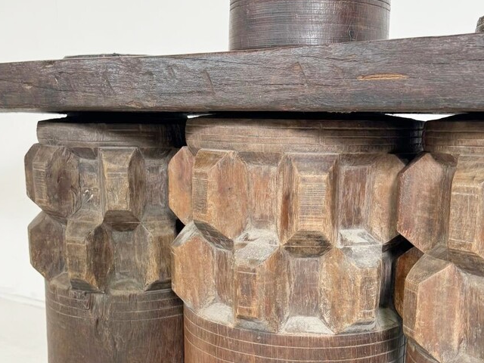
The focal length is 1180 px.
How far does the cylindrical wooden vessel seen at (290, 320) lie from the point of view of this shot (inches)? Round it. Approximately 60 inches
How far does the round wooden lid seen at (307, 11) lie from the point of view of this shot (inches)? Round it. Approximately 63 inches
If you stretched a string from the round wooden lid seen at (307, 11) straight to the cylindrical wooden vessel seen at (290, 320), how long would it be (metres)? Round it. Approximately 0.42 metres
